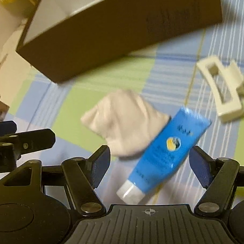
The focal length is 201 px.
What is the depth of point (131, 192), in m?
0.203
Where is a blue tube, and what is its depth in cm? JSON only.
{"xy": [166, 152], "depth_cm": 22.7}
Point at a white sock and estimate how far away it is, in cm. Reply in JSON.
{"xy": [123, 121], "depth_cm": 23.9}
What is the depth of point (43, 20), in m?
0.369
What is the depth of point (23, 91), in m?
0.412
